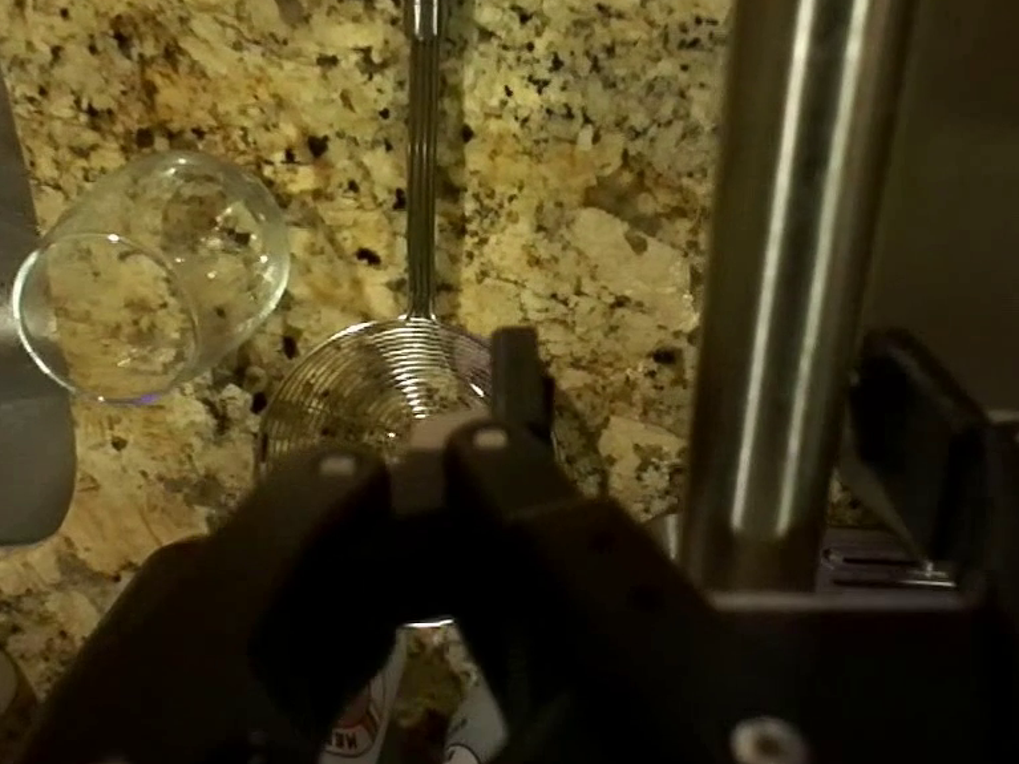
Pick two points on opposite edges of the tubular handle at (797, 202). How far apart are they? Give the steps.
Actual size ≈ 1.9 cm
Endpoints: (716, 191), (876, 214)
Size in pixels = sqrt((876 - 716)^2 + (214 - 191)^2) = 162 px
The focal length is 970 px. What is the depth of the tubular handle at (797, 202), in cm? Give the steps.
Depth = focal length * actual size / size in pixels = 970 * 1.9 / 162 = 11.4 cm
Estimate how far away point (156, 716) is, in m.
0.080
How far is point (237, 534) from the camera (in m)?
0.104
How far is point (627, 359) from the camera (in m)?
0.453
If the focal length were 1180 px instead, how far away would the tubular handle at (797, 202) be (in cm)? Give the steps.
Depth = focal length * actual size / size in pixels = 1180 * 1.9 / 162 = 13.8 cm
